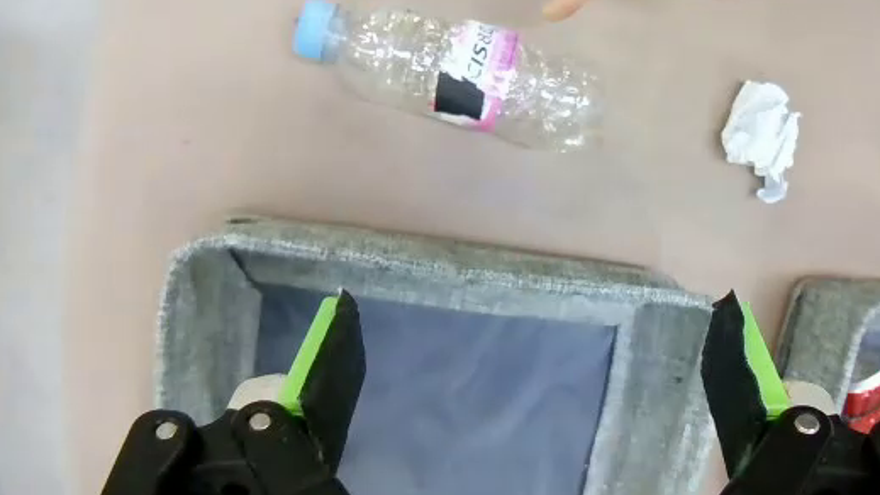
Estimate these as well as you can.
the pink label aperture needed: 39 mm
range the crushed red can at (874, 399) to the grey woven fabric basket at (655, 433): 199 mm
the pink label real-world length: 56 mm
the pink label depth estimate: 321 mm
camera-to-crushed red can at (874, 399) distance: 386 mm
